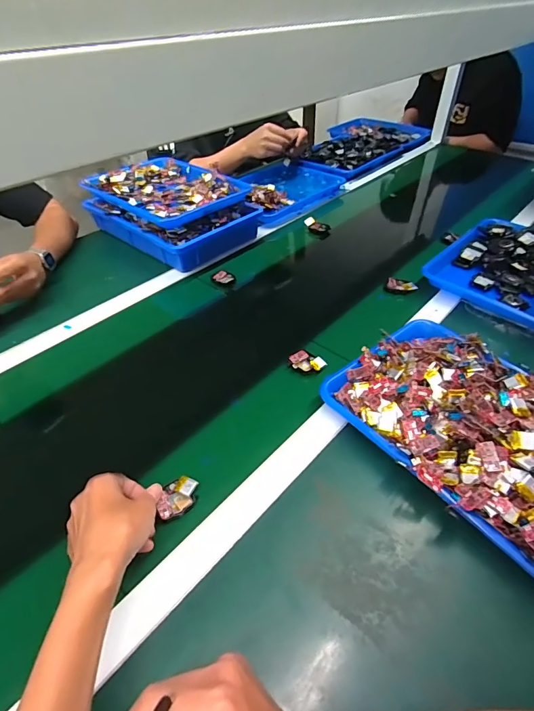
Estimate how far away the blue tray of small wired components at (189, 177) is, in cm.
85.1
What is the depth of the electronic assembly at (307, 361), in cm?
58.9
